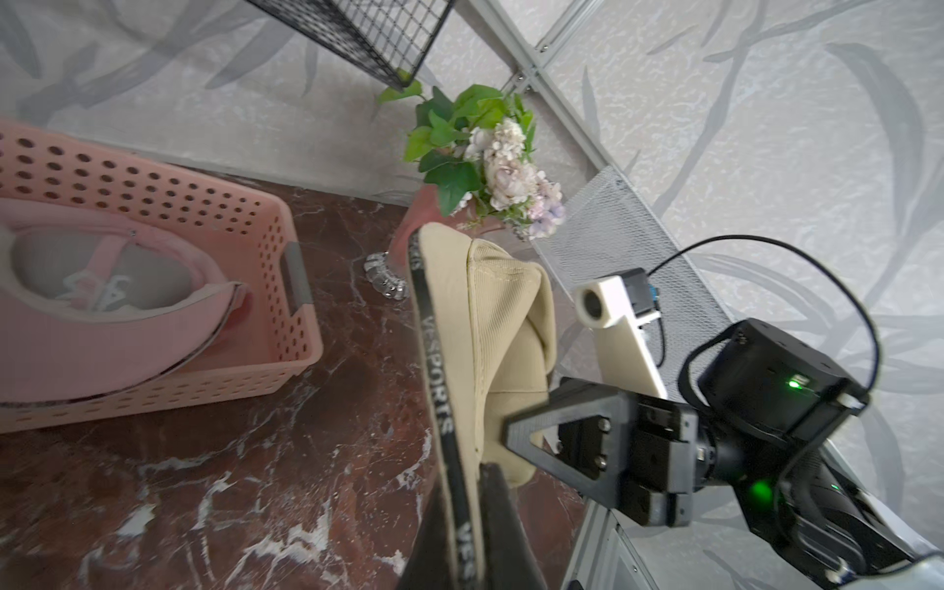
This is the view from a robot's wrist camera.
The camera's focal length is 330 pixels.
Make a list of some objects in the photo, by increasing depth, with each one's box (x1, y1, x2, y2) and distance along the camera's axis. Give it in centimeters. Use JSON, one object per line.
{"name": "pink plastic basket", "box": [0, 119, 323, 432], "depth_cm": 41.5}
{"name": "pink flower vase", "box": [364, 184, 502, 300], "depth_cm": 56.0}

